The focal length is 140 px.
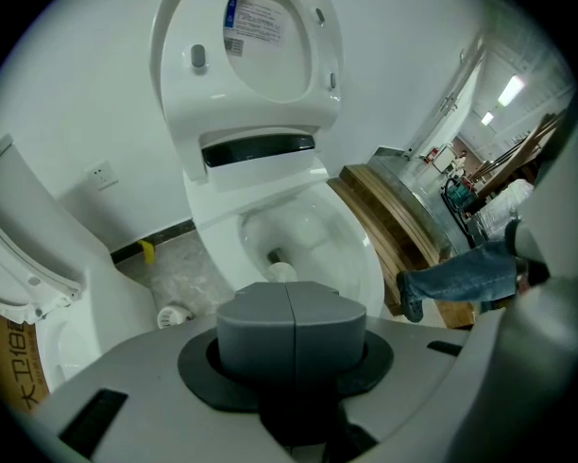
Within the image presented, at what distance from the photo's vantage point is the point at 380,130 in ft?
2.738

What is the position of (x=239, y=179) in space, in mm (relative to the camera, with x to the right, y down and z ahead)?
(-104, -111, 282)

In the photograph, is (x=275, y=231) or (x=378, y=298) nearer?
(x=378, y=298)

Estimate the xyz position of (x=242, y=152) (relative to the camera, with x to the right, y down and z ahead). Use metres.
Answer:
(-0.094, -0.161, 0.261)

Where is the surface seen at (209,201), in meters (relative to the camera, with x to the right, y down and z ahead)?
(-0.163, -0.062, 0.265)

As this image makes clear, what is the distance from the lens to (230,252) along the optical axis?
0.264 metres

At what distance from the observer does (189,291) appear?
1.707ft

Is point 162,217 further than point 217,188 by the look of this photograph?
Yes

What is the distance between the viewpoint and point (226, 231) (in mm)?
284

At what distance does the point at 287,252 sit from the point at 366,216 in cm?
67.8

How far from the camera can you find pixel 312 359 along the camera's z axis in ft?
0.163

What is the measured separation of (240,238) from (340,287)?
12.54 inches

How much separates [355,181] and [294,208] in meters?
0.749

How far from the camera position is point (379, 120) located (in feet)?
2.409

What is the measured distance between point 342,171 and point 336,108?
82.0cm

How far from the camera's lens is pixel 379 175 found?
1.091 metres

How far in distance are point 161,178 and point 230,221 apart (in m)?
0.356

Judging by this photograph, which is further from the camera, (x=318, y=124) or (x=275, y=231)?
(x=275, y=231)

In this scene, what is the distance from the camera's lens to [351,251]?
0.386 m

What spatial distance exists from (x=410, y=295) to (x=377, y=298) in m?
0.557

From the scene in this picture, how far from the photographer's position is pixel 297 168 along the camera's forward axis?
0.372m

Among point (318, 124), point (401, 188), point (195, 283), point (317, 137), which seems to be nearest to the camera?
point (318, 124)

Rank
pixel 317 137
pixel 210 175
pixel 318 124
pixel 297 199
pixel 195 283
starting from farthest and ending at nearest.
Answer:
pixel 195 283 > pixel 297 199 > pixel 317 137 > pixel 318 124 > pixel 210 175
